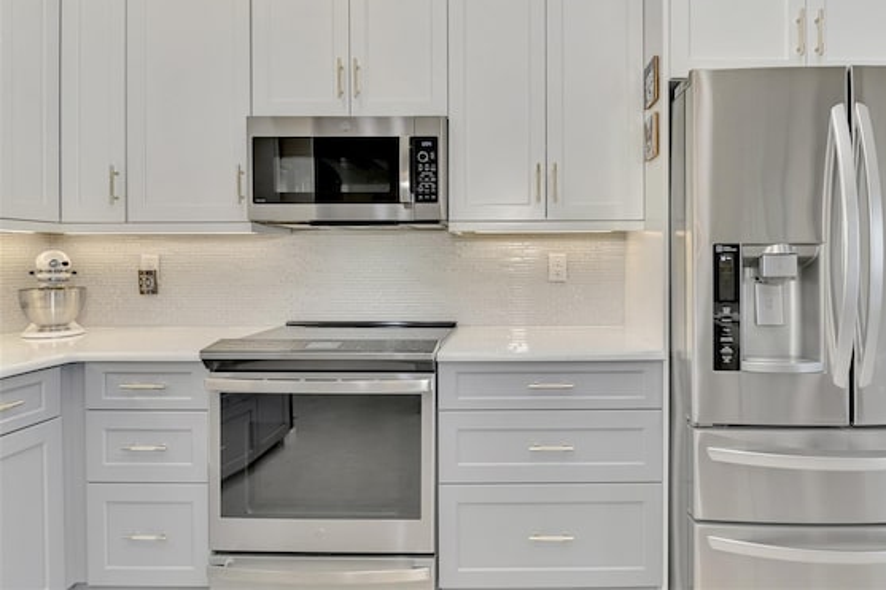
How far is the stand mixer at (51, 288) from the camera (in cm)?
233.6
